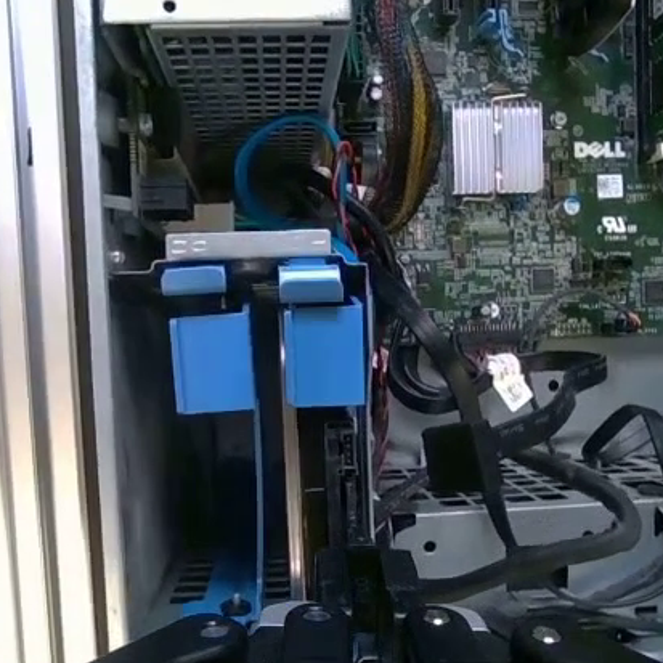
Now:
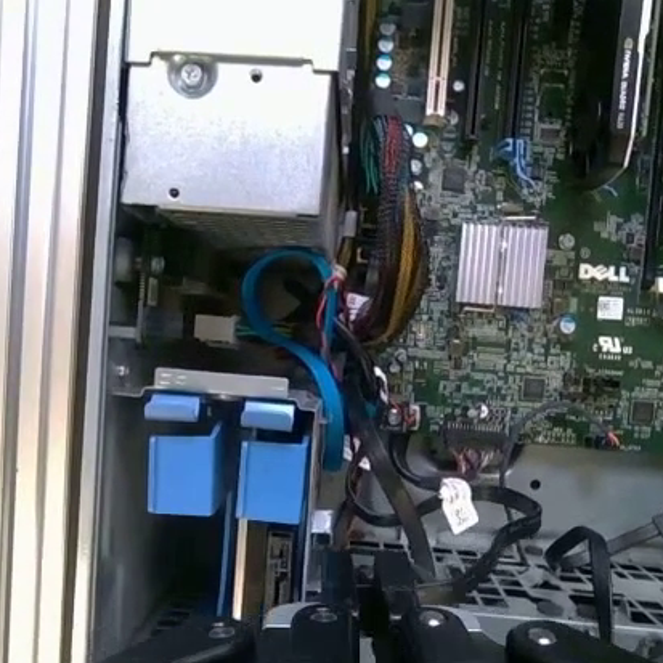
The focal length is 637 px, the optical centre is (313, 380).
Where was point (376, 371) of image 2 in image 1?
[393, 258]
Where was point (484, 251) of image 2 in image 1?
[477, 135]
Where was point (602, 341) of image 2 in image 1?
[606, 221]
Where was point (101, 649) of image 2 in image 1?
[134, 598]
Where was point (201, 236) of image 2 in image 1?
[184, 111]
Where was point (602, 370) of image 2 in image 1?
[610, 252]
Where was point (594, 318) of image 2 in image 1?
[595, 198]
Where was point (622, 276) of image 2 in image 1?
[617, 152]
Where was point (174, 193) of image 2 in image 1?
[169, 6]
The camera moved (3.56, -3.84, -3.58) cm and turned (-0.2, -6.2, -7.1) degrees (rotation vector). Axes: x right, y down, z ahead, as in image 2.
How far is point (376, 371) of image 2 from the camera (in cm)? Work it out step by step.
Same point in image 1: (393, 258)
Lens distortion: small
Without the rotation = (393, 258) rotated by (0.2, 6.2, 7.1) degrees = (479, 268)
Parallax in x = 479 - 376 = 103 px
Pixels from centre = 479 - 313 = 166 px
Depth = (focal length * move right - pixels from centre * move ahead) / parallax = (637 * 3.56 - 166 * (-3.58)) / 103 = (2267.72 - (-594.28)) / 103 = 2862 / 103 = 27.8 cm
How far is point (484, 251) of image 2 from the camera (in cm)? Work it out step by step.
Same point in image 1: (477, 135)
Lens distortion: small
Without the rotation = (477, 135) rotated by (0.2, 6.2, 7.1) degrees = (584, 151)
Parallax in x = 584 - 484 = 100 px
Pixels from centre = 584 - 313 = 271 px
Depth = (focal length * move right - pixels from centre * move ahead) / parallax = (637 * 3.56 - 271 * (-3.58)) / 100 = (2267.72 - (-970.18)) / 100 = 3237.9 / 100 = 32.4 cm
